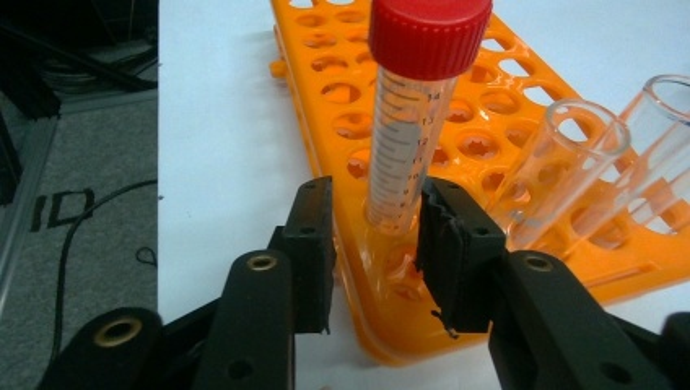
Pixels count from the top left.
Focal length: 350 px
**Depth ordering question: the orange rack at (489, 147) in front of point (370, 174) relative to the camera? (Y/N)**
N

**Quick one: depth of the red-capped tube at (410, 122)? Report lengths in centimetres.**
Approximately 6.6 cm

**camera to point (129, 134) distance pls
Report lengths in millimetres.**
Approximately 1096 mm

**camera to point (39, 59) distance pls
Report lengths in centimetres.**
Approximately 109.5 cm

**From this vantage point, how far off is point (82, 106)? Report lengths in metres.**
Approximately 1.169 m

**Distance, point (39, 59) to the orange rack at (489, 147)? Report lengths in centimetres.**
Approximately 144.7 cm

